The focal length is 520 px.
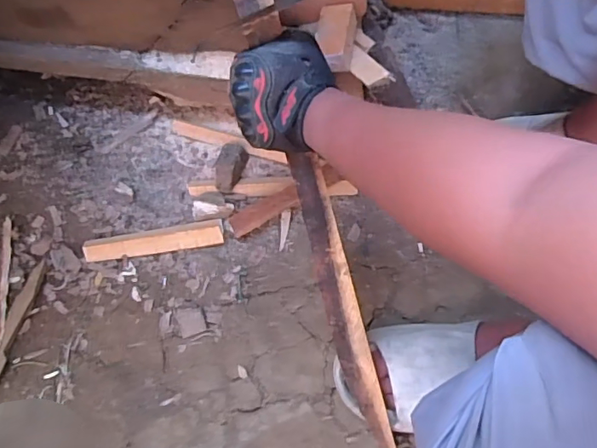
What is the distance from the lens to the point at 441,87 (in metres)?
0.725

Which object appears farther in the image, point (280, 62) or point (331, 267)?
point (331, 267)

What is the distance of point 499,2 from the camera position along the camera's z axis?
0.701 m

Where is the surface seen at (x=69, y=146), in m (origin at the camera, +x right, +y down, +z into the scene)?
(-0.316, -0.108, 0.725)

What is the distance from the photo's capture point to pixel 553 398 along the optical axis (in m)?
0.213

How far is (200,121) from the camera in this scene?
727 millimetres

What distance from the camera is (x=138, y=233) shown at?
0.688m

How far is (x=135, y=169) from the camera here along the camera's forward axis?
71.6cm

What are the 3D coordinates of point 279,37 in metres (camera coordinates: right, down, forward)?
(-0.018, -0.184, 0.506)

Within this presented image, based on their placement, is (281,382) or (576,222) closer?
(576,222)

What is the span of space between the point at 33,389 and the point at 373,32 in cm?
63.3

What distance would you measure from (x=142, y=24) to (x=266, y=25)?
189mm

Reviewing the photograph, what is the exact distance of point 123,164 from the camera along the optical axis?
71.8 centimetres

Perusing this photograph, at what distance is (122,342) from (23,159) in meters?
0.286

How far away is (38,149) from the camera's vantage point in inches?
28.43

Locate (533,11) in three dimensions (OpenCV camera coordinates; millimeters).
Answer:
(271, -245, 583)

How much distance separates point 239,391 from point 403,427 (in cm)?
20.0

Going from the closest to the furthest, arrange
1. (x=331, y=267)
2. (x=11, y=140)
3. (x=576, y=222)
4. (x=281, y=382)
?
(x=576, y=222), (x=331, y=267), (x=281, y=382), (x=11, y=140)

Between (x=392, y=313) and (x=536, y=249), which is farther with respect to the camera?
(x=392, y=313)

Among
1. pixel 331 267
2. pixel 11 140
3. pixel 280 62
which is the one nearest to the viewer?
pixel 280 62

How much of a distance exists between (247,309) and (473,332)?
27.6cm

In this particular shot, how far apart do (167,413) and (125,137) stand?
1.209 feet

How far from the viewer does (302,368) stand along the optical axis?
2.137 feet
